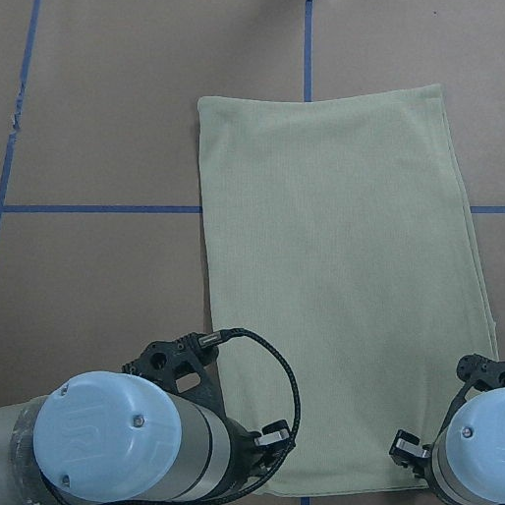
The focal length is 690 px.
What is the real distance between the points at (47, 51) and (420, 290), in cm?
62.9
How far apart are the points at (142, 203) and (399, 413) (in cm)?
42.5
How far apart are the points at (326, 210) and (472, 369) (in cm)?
33.3
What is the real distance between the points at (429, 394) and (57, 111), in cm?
62.8
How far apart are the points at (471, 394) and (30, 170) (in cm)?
64.2
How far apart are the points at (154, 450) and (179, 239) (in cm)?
51.0
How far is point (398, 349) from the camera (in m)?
0.827
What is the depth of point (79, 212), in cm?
89.3
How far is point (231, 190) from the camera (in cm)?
89.8
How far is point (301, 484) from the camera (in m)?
0.775
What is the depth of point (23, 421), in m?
0.440
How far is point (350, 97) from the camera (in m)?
0.950
